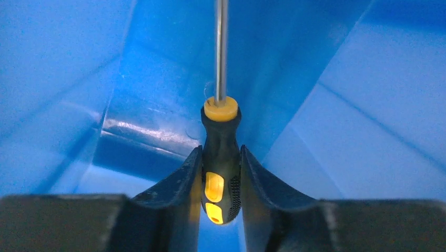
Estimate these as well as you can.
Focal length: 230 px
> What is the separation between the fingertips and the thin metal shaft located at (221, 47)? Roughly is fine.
Estimated at 7 cm.
